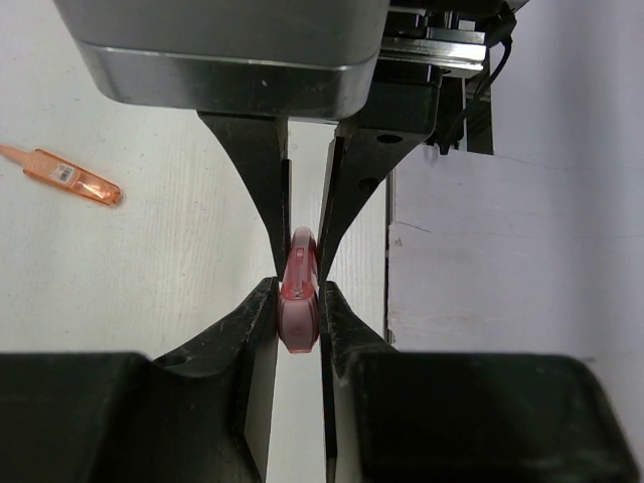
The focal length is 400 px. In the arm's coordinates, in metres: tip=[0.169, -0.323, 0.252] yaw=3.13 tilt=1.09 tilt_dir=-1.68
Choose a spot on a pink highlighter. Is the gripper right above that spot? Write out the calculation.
Pink highlighter: at (298, 326)
Spot straight below the gripper: (300, 289)
Error right in the picture ≈ -0.003 m
Error up in the picture ≈ -0.014 m
Picture right, in the arm's axes = (cos(yaw), sin(yaw)) = (cos(3.13), sin(3.13)) = (-1.000, 0.012)
Picture up, in the arm's axes = (-sin(yaw), cos(yaw)) = (-0.012, -1.000)
Move = error right × picture right + error up × picture up = -0.003 × (-1.000, 0.012) + (-0.014) × (-0.012, -1.000) = (0.003, 0.014) m
New position = tip + move = (0.169, -0.323) + (0.003, 0.014) = (0.172, -0.309) m
Distance to move = √(0.003² + 0.014²) = 0.014 m
Lined up (within 0.02 m)? 0.014 < 0.02, so yes
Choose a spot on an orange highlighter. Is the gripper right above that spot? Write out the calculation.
Orange highlighter: at (43, 166)
Spot straight below the gripper: (300, 289)
Error right in the picture ≈ -0.204 m
Error up in the picture ≈ 0.126 m
Picture right, in the arm's axes = (cos(yaw), sin(yaw)) = (cos(3.13), sin(3.13)) = (-1.000, 0.012)
Picture up, in the arm's axes = (-sin(yaw), cos(yaw)) = (-0.012, -1.000)
Move = error right × picture right + error up × picture up = -0.204 × (-1.000, 0.012) + 0.126 × (-0.012, -1.000) = (0.202, -0.128) m
New position = tip + move = (0.169, -0.323) + (0.202, -0.128) = (0.371, -0.451) m
Distance to move = √(0.202² + (-0.128)²) = 0.239 m
Lined up (within 0.02 m)? 0.239 ≥ 0.02, so no
